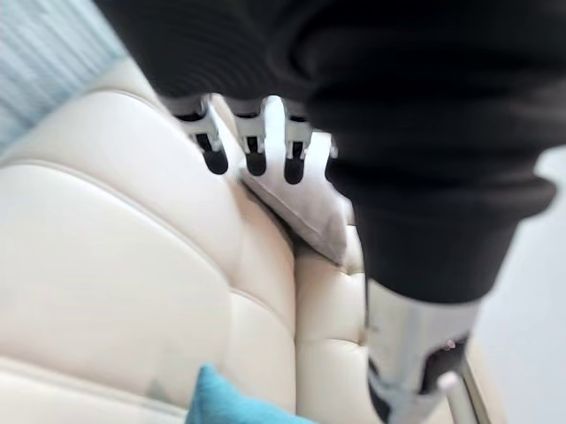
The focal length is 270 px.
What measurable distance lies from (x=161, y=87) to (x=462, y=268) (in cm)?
9.8

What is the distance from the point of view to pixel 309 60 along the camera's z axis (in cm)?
5.2

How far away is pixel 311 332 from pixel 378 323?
2.012 feet

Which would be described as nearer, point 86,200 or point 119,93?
point 86,200

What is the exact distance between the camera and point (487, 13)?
3.8cm

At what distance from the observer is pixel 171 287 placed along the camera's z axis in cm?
35.5

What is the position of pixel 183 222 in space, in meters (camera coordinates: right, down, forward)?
(-0.165, 0.003, 0.413)

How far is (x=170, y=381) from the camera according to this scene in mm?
309

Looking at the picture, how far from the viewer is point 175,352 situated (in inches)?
12.86

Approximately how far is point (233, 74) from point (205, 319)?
0.385 metres

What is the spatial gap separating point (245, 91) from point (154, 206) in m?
0.349

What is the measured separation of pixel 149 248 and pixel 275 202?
352mm

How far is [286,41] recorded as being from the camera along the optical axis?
0.053 meters

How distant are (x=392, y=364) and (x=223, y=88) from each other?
0.097 meters

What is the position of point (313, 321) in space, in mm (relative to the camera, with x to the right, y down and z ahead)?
(58, 250, 653)

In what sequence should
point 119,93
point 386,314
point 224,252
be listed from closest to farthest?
point 386,314, point 119,93, point 224,252

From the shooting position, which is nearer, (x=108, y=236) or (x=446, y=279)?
(x=446, y=279)

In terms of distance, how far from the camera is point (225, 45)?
61 mm

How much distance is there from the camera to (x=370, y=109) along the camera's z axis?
0.049 meters

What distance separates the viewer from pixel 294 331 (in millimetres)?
614

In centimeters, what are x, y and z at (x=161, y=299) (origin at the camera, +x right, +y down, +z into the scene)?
(-16.2, 10.0, 33.6)

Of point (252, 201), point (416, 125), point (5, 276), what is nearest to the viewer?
point (416, 125)
